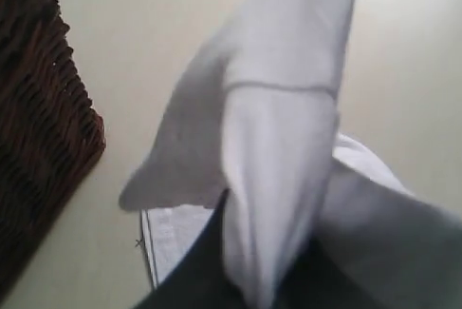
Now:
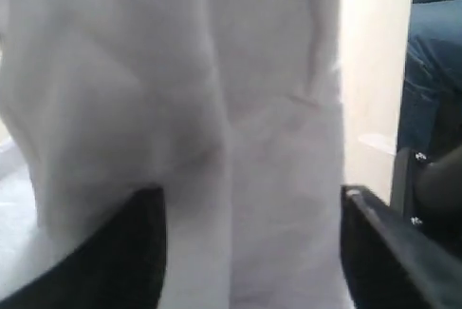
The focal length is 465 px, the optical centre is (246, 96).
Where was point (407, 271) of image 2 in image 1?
on the gripper
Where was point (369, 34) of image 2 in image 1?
out of view
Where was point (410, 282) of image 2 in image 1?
on the gripper
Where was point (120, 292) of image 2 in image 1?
on the gripper
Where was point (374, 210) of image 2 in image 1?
on the gripper
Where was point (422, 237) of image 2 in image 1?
on the gripper
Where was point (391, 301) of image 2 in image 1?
on the gripper
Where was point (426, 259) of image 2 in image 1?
on the gripper
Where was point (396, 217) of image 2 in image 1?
on the gripper
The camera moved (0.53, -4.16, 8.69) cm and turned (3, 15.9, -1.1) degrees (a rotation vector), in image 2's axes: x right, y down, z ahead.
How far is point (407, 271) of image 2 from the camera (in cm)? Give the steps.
Same point in image 1: it moves with the camera, so can't triangulate
Depth by eye ≈ 7.7 cm
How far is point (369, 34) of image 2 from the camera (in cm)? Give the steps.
Same point in image 1: out of view, so can't triangulate
Depth by eye ≈ 60.4 cm
